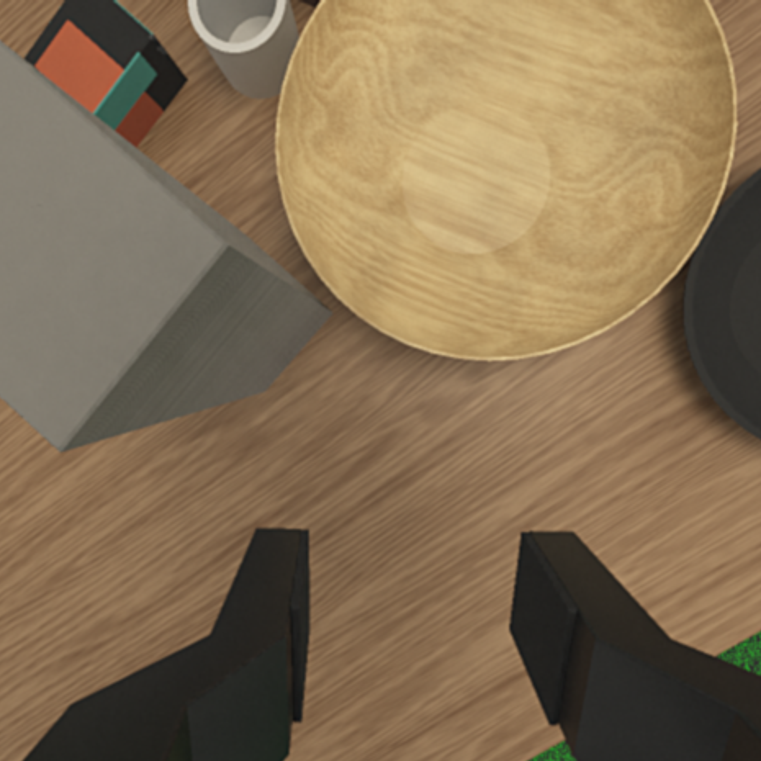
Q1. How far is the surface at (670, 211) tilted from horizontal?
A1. 56 degrees

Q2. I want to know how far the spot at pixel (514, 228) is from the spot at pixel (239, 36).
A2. 19.7 cm

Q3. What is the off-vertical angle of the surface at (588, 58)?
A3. 53 degrees

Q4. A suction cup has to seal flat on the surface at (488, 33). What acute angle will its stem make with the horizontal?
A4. 58 degrees

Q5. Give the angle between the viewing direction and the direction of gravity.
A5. 4 degrees

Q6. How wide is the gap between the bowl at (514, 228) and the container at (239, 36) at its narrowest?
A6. 2.0 cm

